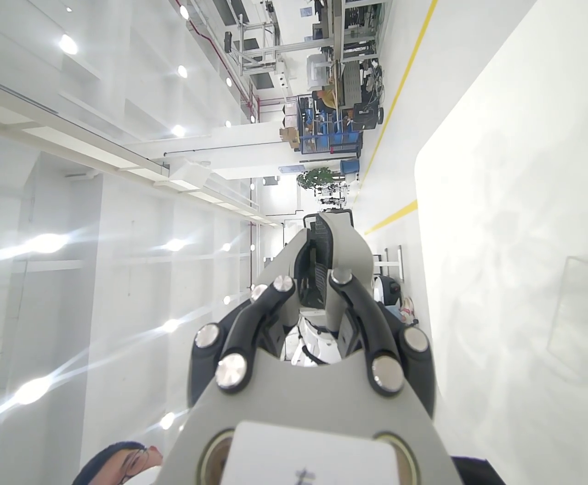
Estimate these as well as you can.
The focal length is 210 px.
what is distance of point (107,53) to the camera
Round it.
3.7 m.
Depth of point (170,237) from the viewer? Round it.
5.1 m.
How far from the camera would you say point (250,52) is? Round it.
3.6 m.
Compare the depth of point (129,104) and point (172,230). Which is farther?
Point (172,230).
